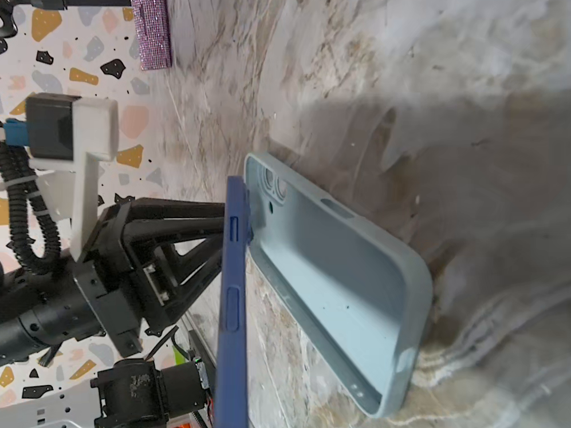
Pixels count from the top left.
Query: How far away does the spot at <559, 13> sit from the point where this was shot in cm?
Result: 9.9 cm.
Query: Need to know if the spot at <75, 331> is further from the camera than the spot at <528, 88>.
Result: Yes.
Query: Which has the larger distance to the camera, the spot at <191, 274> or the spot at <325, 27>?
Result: The spot at <191, 274>.
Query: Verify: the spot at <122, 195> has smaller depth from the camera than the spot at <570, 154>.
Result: No.
